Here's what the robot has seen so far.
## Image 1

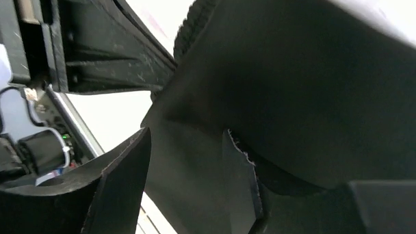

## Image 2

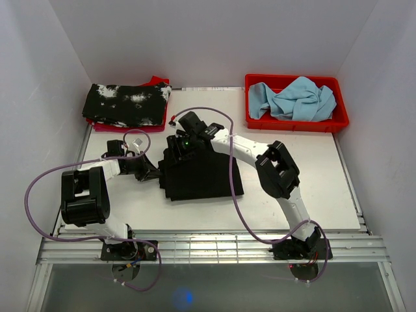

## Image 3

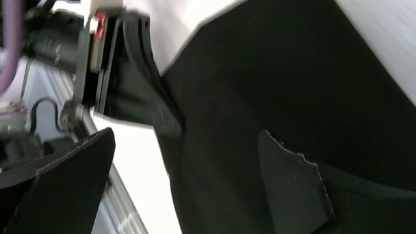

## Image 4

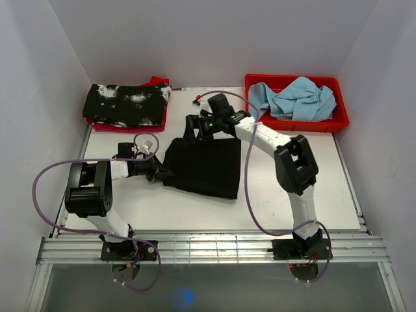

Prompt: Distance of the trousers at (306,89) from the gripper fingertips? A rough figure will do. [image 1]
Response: 7 cm

